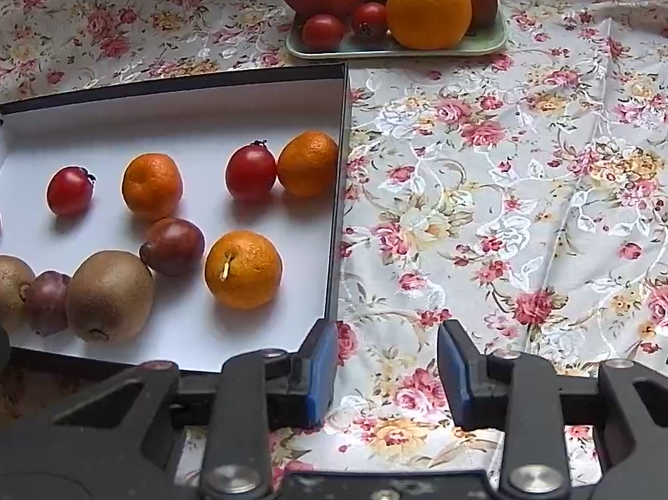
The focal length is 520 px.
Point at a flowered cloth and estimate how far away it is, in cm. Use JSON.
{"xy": [651, 202], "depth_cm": 29.7}
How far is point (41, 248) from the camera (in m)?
0.30
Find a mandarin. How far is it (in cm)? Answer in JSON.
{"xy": [243, 271], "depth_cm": 25.0}
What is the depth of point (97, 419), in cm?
7.0
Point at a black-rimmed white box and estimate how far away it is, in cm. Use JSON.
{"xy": [337, 195], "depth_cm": 26.6}
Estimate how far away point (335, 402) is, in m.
0.24
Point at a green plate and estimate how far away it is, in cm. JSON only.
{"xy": [485, 46], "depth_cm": 40.4}
